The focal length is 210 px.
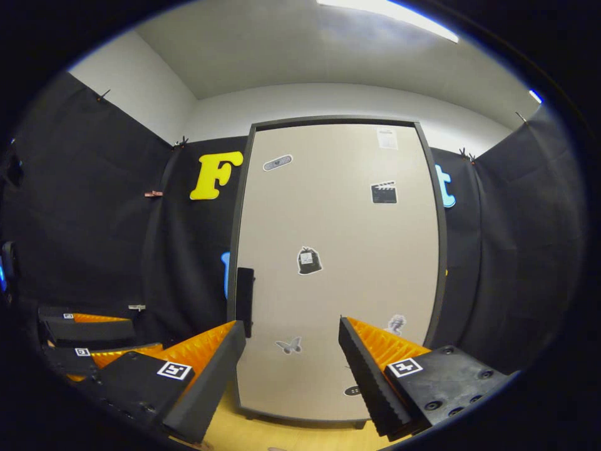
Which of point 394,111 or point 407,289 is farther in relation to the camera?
point 394,111

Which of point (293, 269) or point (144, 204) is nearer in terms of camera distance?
point (293, 269)

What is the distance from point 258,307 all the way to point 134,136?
1164 millimetres

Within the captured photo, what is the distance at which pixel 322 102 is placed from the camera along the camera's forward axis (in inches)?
43.69

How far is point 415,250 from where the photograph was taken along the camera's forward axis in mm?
274

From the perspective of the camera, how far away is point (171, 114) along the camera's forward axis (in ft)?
3.458

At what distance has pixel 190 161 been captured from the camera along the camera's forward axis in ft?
3.166

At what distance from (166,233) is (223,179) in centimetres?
42.3

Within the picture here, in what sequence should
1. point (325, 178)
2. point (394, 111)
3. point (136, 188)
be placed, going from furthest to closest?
point (394, 111), point (136, 188), point (325, 178)

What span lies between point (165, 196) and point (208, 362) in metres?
1.088

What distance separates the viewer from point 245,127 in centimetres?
108.3

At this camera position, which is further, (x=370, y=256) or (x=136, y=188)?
(x=136, y=188)

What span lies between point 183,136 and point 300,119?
3.622 ft

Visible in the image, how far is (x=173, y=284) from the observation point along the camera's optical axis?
77.4cm

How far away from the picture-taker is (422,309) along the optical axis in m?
0.250

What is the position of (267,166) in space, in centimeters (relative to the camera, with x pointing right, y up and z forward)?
(-6.4, 13.2, 37.5)

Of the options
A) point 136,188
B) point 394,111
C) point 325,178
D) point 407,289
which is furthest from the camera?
point 394,111

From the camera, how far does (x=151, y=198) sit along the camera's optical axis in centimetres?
85.1

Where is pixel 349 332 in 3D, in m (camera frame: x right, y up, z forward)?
(0.033, -0.078, 0.111)

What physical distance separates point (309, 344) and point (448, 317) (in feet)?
2.822

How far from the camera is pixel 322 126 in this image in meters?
0.367

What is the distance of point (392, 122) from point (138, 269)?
1144 mm

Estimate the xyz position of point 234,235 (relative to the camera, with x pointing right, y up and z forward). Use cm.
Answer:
(-12.3, -2.2, 35.9)
